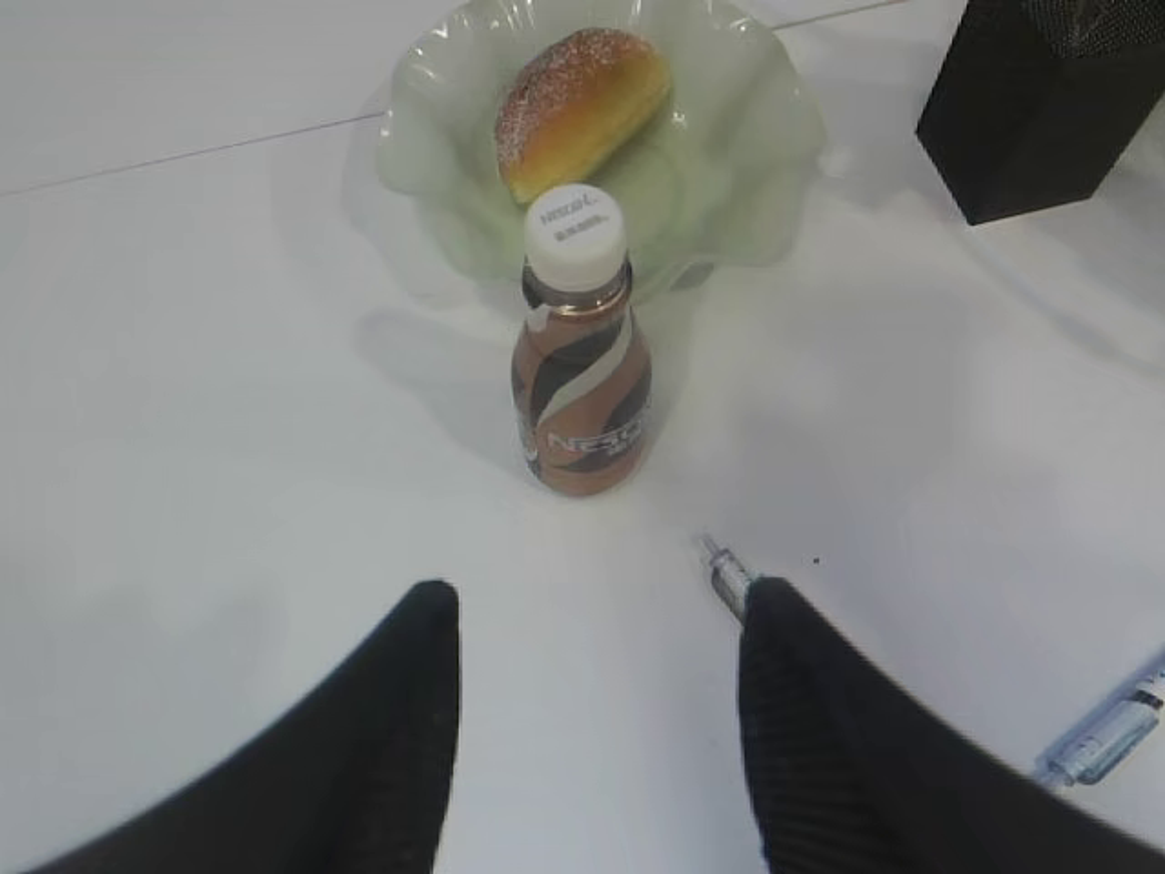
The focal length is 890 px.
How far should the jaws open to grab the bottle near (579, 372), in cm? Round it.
5 cm
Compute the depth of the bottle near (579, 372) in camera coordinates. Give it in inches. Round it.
13 in
